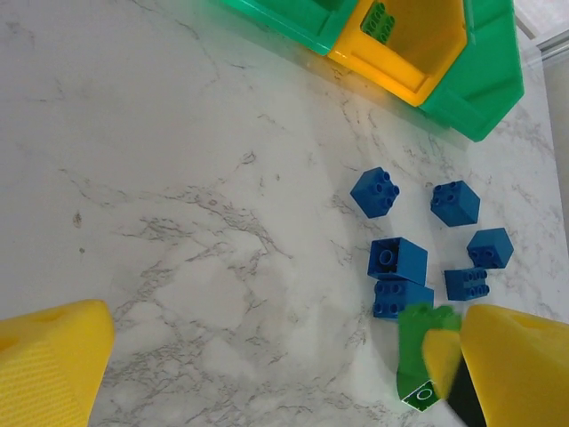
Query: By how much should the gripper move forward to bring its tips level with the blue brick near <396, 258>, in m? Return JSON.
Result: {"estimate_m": 0.167}
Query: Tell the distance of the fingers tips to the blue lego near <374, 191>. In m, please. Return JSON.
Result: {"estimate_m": 0.215}
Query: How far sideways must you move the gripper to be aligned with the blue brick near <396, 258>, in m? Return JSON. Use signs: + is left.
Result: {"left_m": -0.090}
